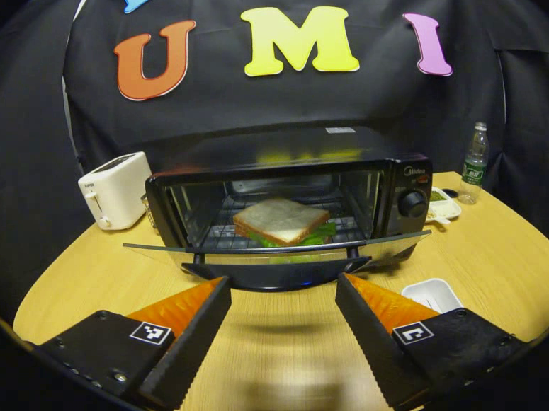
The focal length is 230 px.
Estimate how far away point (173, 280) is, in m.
0.289
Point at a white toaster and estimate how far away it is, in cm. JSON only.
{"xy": [111, 184], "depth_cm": 36.5}
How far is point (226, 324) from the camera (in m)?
0.222
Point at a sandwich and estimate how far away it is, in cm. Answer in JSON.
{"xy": [281, 223], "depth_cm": 28.9}
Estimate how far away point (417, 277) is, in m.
0.254
